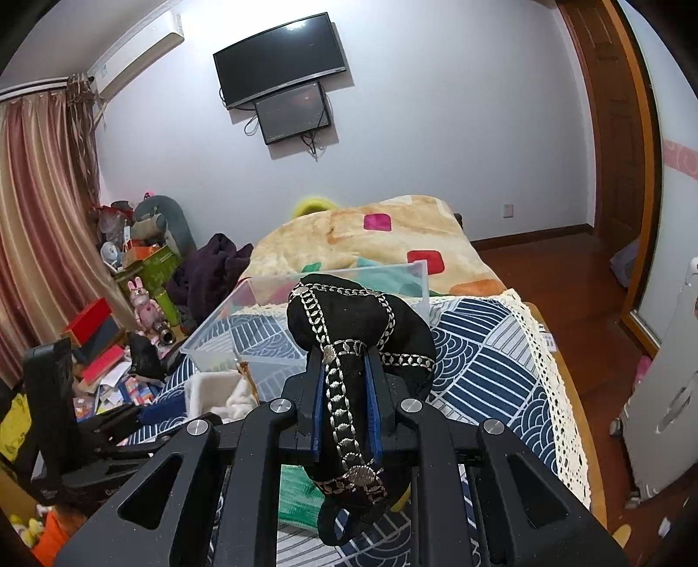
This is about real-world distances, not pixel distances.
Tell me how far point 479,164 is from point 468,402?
1.620 m

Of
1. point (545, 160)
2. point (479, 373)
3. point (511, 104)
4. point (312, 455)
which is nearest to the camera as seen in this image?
point (312, 455)

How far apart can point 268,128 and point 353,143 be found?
19.20 inches

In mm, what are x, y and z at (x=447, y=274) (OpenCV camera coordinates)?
(227, -33, 544)

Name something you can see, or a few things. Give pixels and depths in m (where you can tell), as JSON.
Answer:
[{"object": "wooden door", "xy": [611, 131]}, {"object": "colourful blanket", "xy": [384, 236], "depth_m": 0.722}, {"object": "bin", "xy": [244, 332]}]

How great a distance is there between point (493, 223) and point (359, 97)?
3.791 ft

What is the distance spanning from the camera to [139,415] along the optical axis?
16.7 centimetres

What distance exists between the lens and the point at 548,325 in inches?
38.48

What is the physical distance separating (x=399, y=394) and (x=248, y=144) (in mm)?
1684

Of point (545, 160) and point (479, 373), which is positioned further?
point (545, 160)

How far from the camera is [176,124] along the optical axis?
4.203 ft

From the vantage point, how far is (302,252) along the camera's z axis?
78.6 cm

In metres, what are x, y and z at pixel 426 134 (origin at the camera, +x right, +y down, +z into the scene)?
(0.488, -0.891, 1.307)

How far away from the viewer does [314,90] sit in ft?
3.785

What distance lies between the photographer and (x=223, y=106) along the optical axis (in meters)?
1.249

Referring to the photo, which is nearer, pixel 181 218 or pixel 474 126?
pixel 474 126

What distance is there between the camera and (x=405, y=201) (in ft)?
2.822

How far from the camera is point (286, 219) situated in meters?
1.630
